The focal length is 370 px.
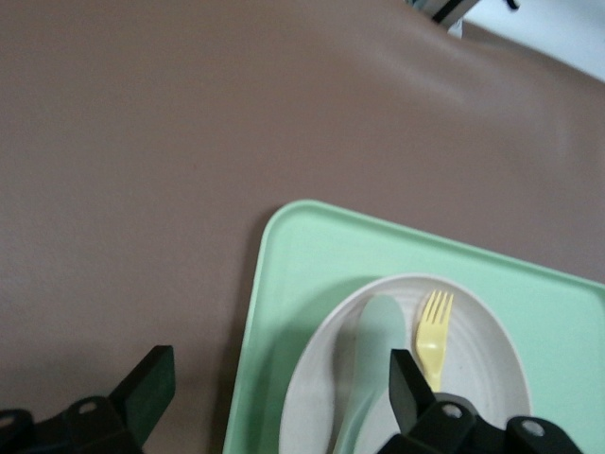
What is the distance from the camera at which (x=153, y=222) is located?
0.224m

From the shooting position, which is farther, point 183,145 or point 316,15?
point 316,15

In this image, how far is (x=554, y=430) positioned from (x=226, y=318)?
177 mm

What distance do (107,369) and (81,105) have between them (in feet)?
0.512

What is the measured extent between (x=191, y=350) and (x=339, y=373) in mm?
95

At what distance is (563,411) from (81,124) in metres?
0.435

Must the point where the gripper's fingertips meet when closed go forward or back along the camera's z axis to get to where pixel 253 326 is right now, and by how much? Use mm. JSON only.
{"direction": "forward", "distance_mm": 67}

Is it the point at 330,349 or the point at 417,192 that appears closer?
the point at 330,349

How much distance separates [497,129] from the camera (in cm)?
36.2

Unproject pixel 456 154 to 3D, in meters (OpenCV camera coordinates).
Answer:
(0.138, -0.070, 0.334)

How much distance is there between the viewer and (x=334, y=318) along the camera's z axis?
0.233 meters

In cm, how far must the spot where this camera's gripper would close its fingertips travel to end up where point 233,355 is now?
7.3

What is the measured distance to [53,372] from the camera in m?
0.190

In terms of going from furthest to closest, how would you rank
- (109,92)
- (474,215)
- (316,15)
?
1. (474,215)
2. (316,15)
3. (109,92)

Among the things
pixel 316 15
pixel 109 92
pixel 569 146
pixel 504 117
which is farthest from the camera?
pixel 569 146

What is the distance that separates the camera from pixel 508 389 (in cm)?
26.8

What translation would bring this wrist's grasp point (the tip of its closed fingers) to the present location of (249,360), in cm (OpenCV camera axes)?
(-2.5, 1.8, 6.2)

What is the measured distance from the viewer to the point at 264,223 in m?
0.251

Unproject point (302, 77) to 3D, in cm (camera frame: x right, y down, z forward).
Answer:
(-0.2, -12.1, 28.6)

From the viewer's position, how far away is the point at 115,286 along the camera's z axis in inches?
8.23

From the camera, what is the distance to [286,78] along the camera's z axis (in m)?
0.281

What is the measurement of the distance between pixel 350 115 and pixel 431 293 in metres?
0.153

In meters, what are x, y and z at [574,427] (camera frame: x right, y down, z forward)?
(0.235, 0.171, 0.319)

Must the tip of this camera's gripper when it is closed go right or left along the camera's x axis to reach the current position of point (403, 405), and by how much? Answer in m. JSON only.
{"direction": "right", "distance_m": 0.045}

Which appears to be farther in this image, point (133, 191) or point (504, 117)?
point (504, 117)

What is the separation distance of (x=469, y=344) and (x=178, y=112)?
26.8 centimetres

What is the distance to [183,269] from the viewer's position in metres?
0.225
